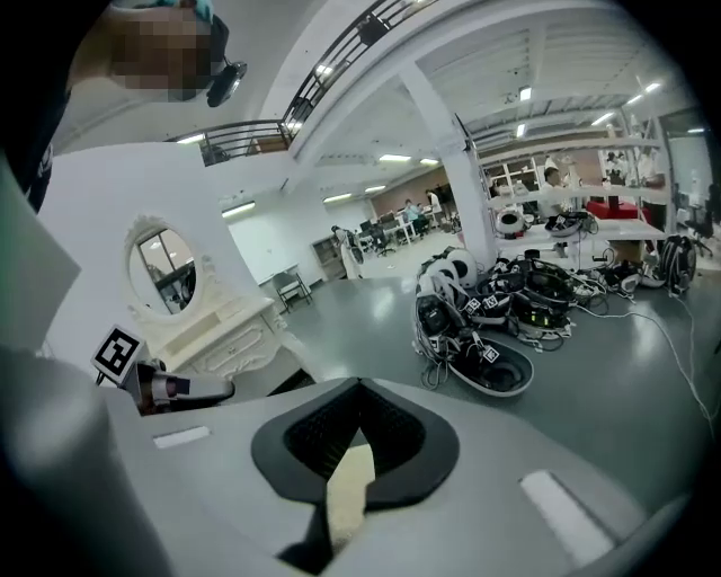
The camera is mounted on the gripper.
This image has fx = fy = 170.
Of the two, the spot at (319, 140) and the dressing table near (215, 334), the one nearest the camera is the dressing table near (215, 334).
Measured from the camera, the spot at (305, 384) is 1.20m away.
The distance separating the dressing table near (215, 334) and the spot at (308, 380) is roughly 0.83m.
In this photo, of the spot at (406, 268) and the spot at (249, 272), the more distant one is the spot at (406, 268).
